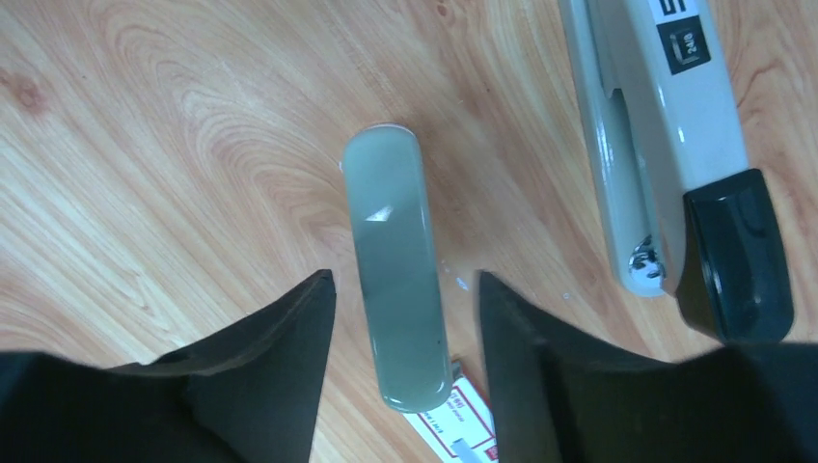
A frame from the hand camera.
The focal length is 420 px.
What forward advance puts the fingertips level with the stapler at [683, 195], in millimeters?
That'd be 15 millimeters.
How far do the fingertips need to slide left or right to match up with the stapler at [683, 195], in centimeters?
It's 9.8 centimeters right.
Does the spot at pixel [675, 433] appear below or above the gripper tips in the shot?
The spot at pixel [675, 433] appears below the gripper tips in the shot.
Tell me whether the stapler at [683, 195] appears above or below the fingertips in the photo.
In the photo, the stapler at [683, 195] is above the fingertips.
